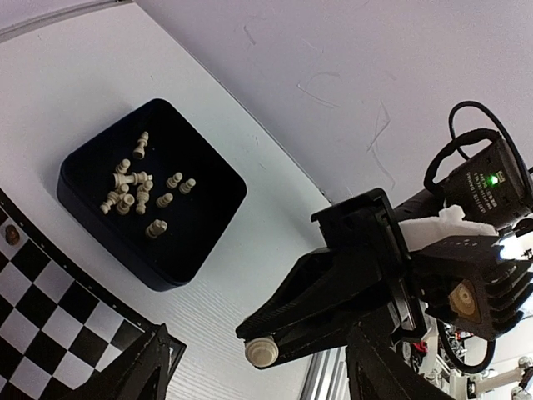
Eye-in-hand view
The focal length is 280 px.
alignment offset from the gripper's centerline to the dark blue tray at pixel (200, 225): 8.1 cm to the left / 11.4 cm down
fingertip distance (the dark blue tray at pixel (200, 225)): 30.2 cm
